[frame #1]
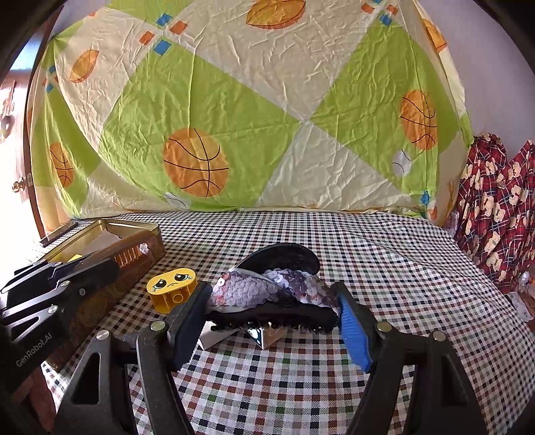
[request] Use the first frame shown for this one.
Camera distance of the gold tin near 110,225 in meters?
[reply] 0.338 m
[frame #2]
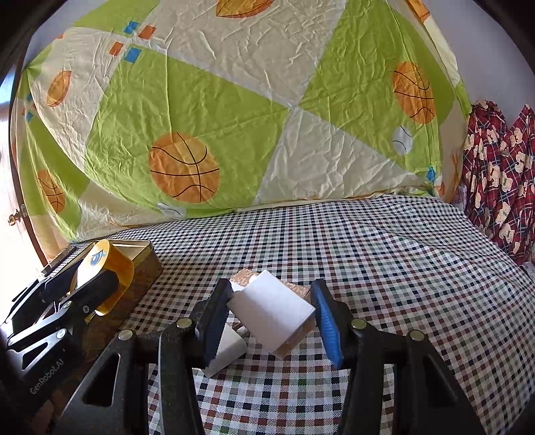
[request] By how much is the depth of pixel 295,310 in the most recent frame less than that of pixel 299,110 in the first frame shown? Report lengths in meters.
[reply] 0.272 m
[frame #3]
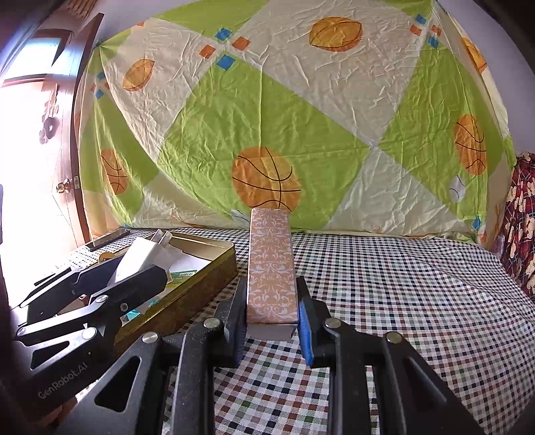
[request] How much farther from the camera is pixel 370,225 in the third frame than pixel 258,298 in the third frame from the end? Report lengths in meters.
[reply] 0.335 m
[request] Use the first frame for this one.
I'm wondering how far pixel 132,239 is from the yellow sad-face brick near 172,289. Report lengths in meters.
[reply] 0.078 m
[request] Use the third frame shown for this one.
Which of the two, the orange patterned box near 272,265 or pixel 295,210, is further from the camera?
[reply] Pixel 295,210
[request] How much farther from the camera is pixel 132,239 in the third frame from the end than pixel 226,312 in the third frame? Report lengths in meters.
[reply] 0.057 m
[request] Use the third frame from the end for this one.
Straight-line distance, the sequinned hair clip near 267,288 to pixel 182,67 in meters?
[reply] 0.477 m
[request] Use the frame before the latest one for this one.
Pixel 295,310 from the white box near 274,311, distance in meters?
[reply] 0.011 m
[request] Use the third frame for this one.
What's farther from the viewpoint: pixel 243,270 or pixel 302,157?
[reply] Pixel 302,157
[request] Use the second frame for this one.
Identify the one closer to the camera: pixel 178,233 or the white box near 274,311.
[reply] The white box near 274,311
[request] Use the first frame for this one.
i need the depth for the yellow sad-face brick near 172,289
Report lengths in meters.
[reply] 0.197 m
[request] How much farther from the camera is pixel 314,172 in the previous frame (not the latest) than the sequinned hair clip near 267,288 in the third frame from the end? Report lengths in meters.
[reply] 0.299 m
